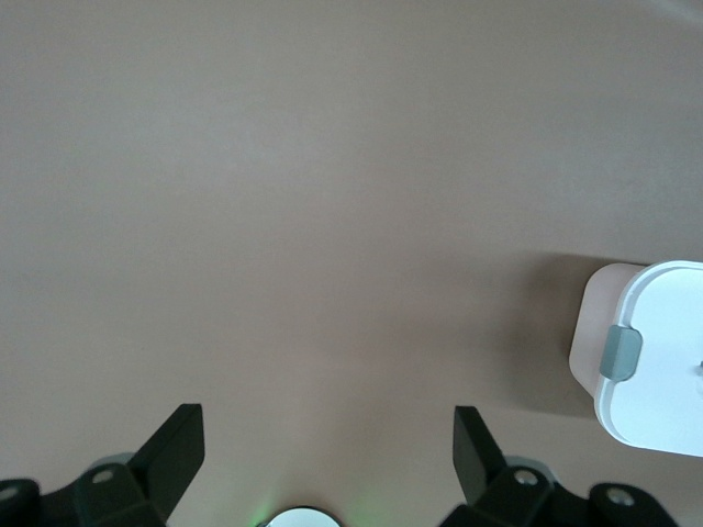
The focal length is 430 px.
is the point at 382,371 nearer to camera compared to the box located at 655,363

No.

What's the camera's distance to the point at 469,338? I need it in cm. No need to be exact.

67

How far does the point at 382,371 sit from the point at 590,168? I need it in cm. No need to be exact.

44

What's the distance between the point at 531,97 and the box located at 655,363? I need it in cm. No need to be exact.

39

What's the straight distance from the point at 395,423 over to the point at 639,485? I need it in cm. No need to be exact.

42

